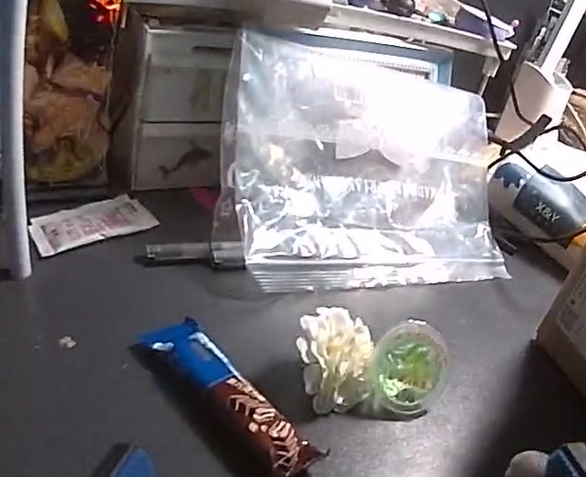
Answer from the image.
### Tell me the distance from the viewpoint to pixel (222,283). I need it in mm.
About 336 mm from the camera.

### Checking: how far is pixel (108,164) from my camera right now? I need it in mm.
Its depth is about 395 mm.

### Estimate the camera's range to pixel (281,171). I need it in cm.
About 35.6 cm from the camera.

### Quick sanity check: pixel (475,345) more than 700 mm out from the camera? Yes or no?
no

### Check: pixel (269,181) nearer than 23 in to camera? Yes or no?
yes

